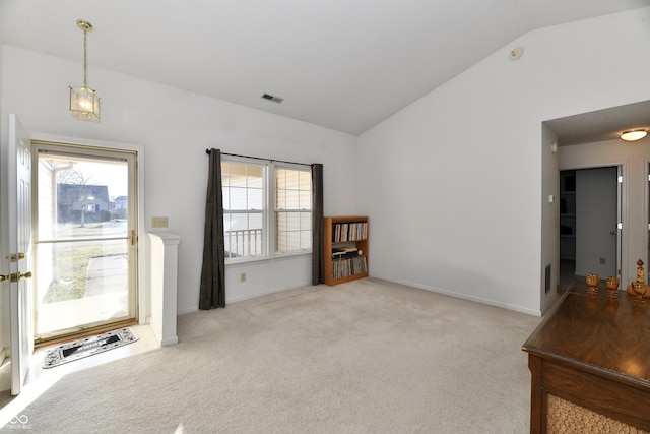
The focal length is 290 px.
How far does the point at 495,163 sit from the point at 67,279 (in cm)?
484

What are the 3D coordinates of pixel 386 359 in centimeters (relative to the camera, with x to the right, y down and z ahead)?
(49, 114, 234)

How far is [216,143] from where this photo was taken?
362cm

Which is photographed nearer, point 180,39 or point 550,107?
point 180,39

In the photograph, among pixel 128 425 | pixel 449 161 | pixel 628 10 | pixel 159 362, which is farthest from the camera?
pixel 449 161

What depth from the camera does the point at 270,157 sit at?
414 centimetres

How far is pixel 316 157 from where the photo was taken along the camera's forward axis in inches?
185

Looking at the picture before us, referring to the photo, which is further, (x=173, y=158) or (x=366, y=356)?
(x=173, y=158)

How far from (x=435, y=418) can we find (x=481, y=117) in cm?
345

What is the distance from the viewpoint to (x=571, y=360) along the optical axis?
1077 millimetres

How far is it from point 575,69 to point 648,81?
0.58 meters

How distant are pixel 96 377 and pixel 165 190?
185cm

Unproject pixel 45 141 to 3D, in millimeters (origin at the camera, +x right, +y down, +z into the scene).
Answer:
(-2485, -667, 2588)

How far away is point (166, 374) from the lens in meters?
2.13

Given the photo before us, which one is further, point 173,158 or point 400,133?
point 400,133

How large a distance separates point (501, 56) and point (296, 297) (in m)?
3.96

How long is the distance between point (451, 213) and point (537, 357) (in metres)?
3.11

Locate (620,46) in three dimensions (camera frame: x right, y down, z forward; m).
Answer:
(2.79, -1.62, 2.76)

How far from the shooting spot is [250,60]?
3035 mm

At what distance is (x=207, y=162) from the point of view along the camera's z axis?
3.55m

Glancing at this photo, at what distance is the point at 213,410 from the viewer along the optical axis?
176 cm

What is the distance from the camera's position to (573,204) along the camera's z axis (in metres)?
6.36

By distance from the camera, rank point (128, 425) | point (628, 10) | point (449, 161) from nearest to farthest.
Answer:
1. point (128, 425)
2. point (628, 10)
3. point (449, 161)
